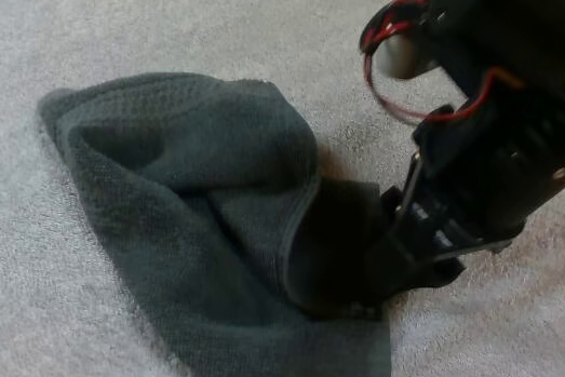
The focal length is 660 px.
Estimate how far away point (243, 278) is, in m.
0.374
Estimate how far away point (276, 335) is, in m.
0.367
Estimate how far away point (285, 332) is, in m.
0.370
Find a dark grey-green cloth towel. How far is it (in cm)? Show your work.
Position in the image: (236, 246)
Endpoints: (143, 308), (362, 184)
Size in pixels = √((362 − 143)² + (308 − 184)²) = 252 px
Actual size ≈ 15.9 cm
Distance from the camera = focal length × actual size ÷ size in pixels = 660 × 15.9 ÷ 252 = 41.6 cm
